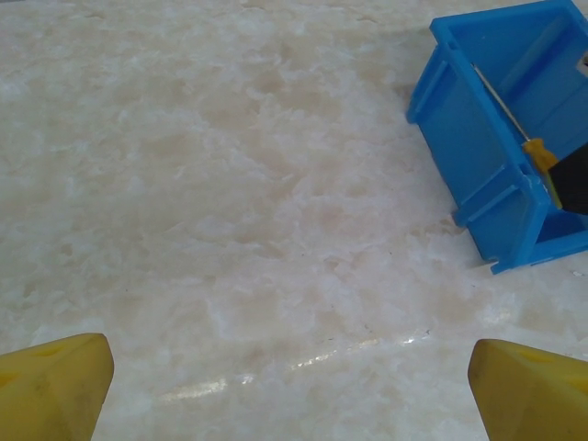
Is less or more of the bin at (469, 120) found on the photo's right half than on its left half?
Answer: more
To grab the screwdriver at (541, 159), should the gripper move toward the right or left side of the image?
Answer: right
